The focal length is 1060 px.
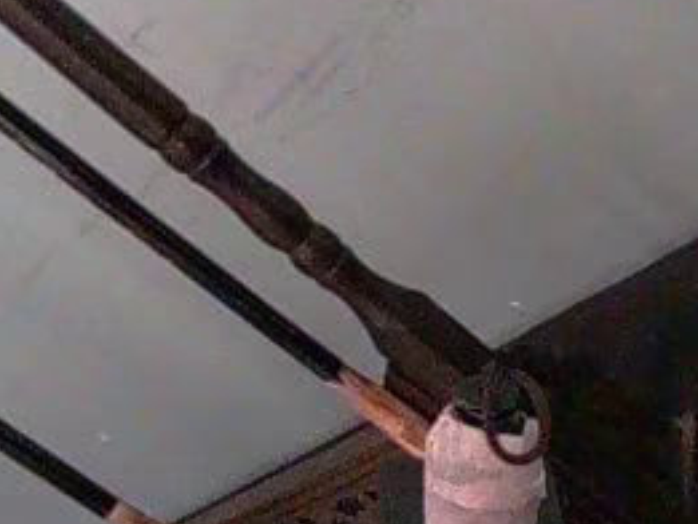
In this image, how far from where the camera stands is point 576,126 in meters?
0.412

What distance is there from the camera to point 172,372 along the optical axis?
1.955ft

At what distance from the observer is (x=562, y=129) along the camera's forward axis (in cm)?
41.4

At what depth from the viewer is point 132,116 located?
0.783 ft

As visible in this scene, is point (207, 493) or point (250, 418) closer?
point (250, 418)

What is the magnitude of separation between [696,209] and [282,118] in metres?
0.177

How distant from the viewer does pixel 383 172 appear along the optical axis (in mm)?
455

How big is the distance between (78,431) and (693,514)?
0.443 meters

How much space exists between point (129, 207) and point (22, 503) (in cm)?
55.1

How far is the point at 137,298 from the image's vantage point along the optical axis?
1.830ft

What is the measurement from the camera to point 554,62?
1.289ft

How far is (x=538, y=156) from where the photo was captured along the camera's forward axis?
1.398 ft

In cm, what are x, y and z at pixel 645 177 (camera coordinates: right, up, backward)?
(12.1, 3.4, -42.0)

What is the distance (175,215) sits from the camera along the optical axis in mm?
505

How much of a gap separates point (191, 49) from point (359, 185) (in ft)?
0.307

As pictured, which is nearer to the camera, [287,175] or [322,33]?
[322,33]

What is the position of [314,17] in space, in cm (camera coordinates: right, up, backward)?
(-1.3, 9.6, -40.7)

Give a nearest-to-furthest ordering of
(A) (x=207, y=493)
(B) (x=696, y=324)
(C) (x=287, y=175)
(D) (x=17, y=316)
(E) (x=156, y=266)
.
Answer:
(B) (x=696, y=324), (C) (x=287, y=175), (E) (x=156, y=266), (D) (x=17, y=316), (A) (x=207, y=493)

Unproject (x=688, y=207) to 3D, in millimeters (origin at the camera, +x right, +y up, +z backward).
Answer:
(140, 23, -425)

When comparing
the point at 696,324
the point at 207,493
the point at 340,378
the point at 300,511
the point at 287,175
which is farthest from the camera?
the point at 207,493

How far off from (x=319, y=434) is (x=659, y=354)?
24.8cm

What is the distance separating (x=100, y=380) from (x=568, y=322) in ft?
0.935

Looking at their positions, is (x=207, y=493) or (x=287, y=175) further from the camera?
(x=207, y=493)
